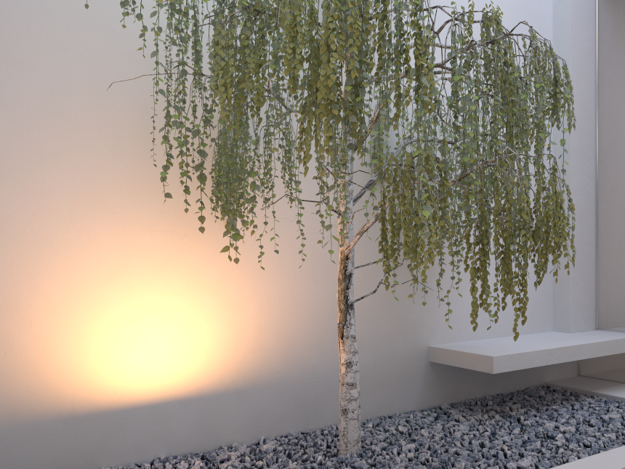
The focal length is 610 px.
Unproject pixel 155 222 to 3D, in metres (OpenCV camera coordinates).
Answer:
(-0.76, -0.05, 3.41)

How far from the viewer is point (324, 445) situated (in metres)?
3.32

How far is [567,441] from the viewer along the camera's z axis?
116 inches

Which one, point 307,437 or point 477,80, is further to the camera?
point 307,437

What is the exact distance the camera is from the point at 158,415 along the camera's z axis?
132 inches

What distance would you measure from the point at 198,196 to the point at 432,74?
164 centimetres

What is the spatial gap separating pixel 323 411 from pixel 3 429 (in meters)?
1.50

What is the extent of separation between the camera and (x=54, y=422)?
319 cm

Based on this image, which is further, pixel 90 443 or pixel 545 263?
pixel 90 443

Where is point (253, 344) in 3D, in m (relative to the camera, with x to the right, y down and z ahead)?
(-0.31, 0.61, 3.55)

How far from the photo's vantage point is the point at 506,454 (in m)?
2.82

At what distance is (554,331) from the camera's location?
4.42 m

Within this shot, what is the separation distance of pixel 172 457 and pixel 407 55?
7.59 ft

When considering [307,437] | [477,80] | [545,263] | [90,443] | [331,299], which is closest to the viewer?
[545,263]

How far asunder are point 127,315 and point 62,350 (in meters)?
0.30

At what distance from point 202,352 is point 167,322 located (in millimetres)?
236

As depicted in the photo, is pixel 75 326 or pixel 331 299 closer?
pixel 75 326

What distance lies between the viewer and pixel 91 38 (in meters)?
3.36

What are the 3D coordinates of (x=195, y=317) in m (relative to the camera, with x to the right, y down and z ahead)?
(-0.58, 0.44, 3.45)

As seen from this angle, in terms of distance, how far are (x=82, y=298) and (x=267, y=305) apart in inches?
34.4

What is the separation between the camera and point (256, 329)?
11.7 ft

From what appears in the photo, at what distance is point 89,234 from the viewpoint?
3.30m

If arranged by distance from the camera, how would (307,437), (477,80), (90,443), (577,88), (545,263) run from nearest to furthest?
(545,263), (477,80), (90,443), (307,437), (577,88)
